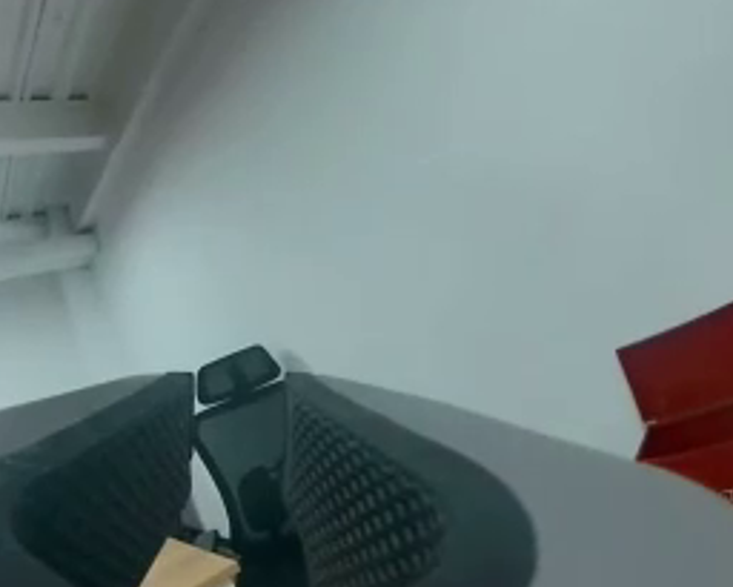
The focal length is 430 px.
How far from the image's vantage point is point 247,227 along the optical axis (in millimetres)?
1397

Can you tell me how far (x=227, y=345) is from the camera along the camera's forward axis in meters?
1.643

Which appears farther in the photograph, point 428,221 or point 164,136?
point 164,136

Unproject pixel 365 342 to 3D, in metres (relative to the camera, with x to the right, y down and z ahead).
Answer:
(-0.003, 0.134, 1.235)

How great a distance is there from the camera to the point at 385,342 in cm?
119.4

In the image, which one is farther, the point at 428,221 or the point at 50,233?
the point at 50,233

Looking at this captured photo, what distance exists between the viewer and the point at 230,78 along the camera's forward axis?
49.17 inches

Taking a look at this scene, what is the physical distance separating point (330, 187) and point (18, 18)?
4.422 feet

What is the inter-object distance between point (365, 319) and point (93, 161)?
1.675 meters

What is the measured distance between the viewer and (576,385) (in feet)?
3.038

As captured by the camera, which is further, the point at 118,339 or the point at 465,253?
the point at 118,339

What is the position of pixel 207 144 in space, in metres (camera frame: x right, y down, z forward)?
(-0.557, -0.522, 1.400)

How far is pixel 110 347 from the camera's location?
7.978ft

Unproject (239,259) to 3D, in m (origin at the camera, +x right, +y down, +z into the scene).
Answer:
(-0.439, -0.111, 1.470)

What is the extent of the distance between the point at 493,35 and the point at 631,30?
0.269 metres

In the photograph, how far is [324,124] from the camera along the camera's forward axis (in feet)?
3.627

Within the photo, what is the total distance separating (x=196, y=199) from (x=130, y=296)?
92.1 cm

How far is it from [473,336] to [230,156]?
945mm

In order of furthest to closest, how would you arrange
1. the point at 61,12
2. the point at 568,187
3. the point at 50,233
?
the point at 50,233, the point at 61,12, the point at 568,187

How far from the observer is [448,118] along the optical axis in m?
0.917

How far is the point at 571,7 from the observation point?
27.80 inches

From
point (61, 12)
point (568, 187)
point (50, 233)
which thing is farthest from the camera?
point (50, 233)

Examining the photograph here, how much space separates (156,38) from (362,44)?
34.95 inches
